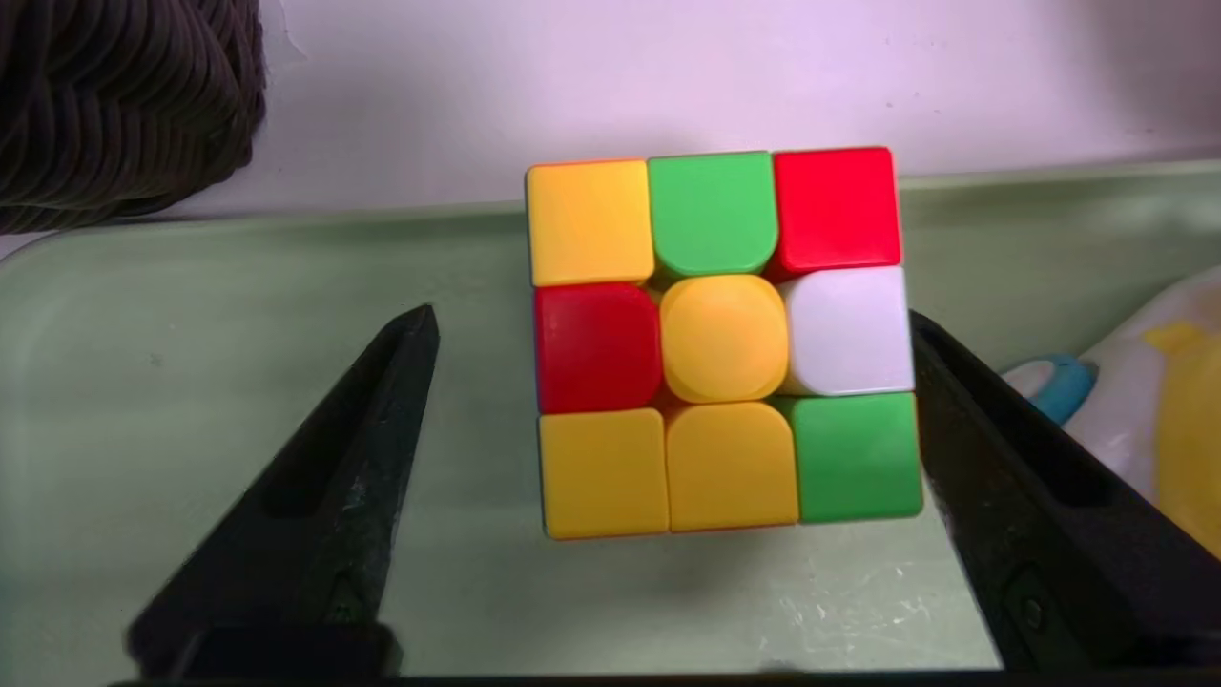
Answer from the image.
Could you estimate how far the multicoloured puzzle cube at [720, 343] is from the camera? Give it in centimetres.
9 centimetres

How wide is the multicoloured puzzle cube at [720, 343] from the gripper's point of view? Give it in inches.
2 inches

